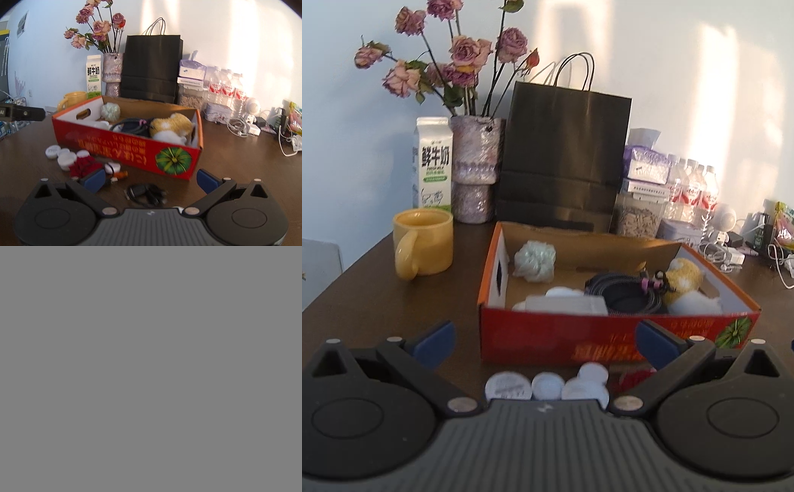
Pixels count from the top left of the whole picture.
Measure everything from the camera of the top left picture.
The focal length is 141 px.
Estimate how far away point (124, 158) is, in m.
0.254
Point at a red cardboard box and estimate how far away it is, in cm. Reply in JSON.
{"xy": [117, 145], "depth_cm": 24.3}
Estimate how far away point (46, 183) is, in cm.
6.7
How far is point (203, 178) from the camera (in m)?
0.114
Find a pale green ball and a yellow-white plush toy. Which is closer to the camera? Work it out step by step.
Pale green ball: pixel (110, 111), depth ~ 41.5 cm
Yellow-white plush toy: pixel (170, 125), depth ~ 30.4 cm
Compare the depths: 30.4 < 41.5
Closer: yellow-white plush toy
